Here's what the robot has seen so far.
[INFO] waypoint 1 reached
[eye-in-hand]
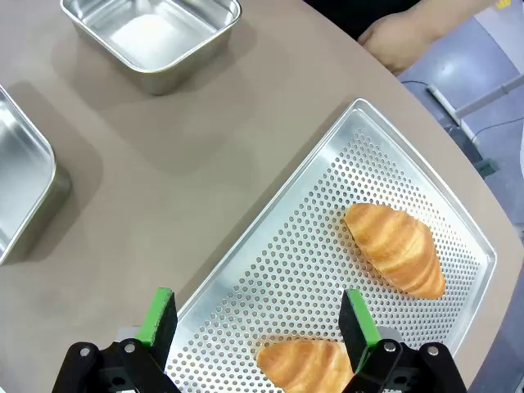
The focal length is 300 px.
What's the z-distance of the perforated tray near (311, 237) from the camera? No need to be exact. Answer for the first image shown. 28 cm.
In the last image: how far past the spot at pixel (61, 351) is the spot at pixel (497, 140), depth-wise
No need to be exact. The spot at pixel (497, 140) sits 134 cm further back.
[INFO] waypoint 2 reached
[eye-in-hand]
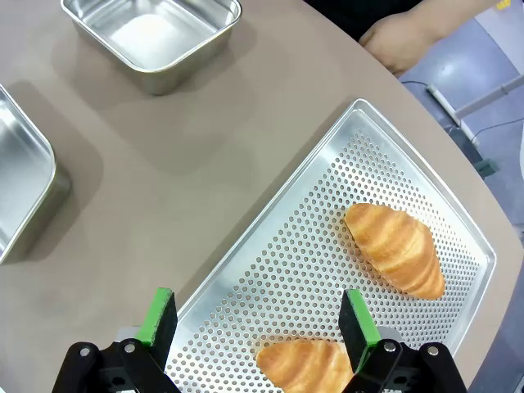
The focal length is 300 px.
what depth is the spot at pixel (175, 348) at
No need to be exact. Estimated at 24 cm.
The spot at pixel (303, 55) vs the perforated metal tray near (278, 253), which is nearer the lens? The nearer one is the perforated metal tray near (278, 253).
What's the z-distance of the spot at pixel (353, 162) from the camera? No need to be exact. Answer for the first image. Around 30 cm.
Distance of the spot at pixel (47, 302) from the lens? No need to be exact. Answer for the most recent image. 22 cm or so.
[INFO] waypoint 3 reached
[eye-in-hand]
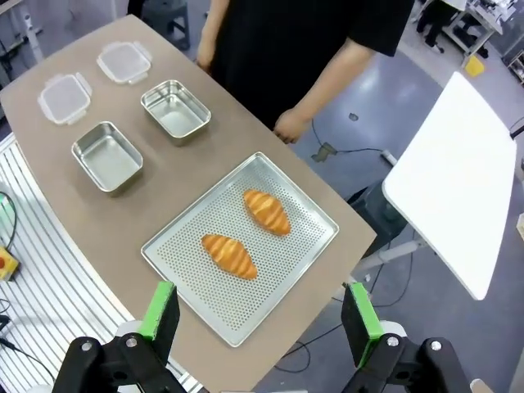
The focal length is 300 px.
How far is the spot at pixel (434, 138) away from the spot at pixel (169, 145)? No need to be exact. Looks like 98 cm.
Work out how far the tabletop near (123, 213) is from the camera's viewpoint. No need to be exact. Roughly 66 cm.
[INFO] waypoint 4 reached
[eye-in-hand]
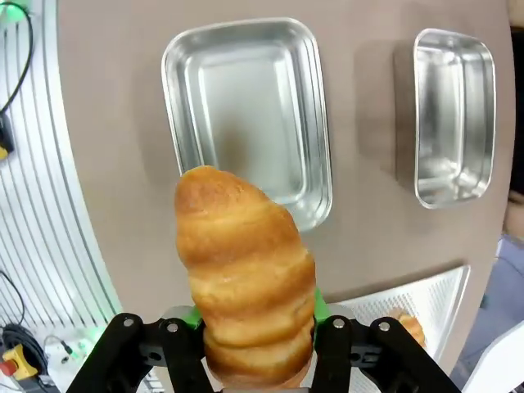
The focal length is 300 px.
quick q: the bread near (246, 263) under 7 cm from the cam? no
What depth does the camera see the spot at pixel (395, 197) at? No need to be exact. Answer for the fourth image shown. 34 cm, roughly.
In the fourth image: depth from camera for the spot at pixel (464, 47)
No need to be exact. I'd estimate 25 cm.
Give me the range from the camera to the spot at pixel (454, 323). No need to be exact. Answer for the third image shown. Roughly 170 cm from the viewpoint.
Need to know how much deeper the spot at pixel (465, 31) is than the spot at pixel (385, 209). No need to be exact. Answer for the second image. Just about 148 cm.
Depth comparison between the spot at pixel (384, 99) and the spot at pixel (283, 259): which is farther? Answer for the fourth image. That's the spot at pixel (384, 99).
